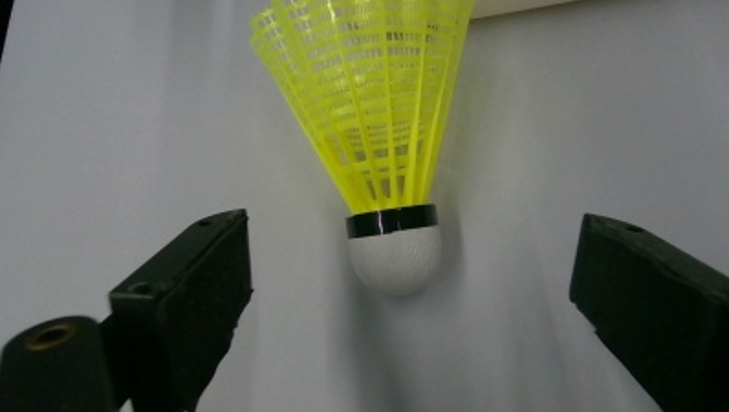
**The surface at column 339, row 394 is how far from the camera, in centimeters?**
12.0 cm

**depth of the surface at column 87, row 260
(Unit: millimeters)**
152 mm

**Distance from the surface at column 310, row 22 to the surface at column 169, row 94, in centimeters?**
9.3 cm

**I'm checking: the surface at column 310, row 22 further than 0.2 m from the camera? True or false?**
False

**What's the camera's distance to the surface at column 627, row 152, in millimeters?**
125 mm

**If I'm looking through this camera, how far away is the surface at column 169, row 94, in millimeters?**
168 mm

